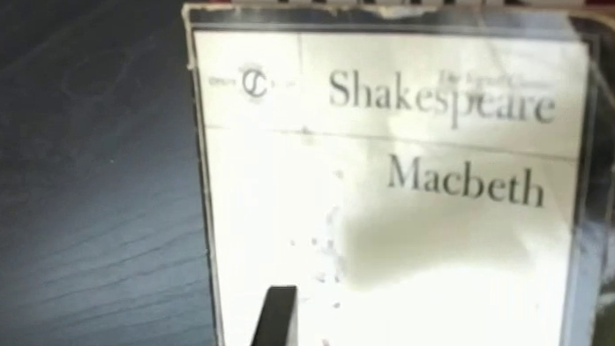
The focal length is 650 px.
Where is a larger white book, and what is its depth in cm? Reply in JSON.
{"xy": [411, 125], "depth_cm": 15.5}
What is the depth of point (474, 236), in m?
0.16
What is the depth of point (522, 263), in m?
0.15
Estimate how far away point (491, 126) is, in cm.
14.7
